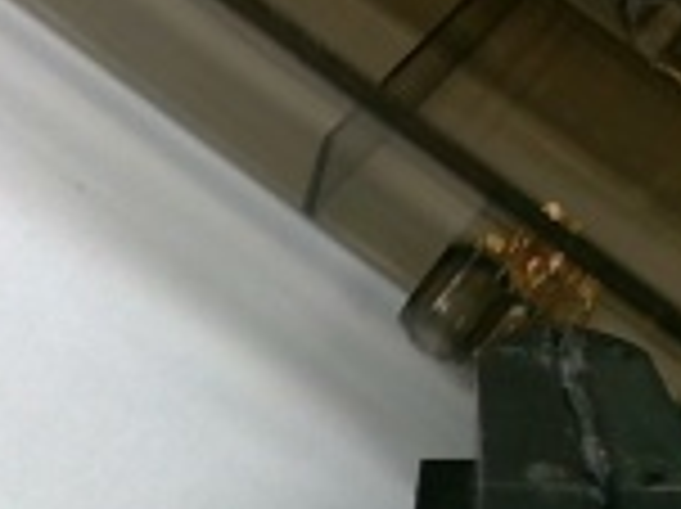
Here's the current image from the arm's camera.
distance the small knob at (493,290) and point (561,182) approximately 3 centimeters
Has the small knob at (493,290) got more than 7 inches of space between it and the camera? no
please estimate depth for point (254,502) approximately 12 centimeters
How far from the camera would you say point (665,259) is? approximately 14 centimeters
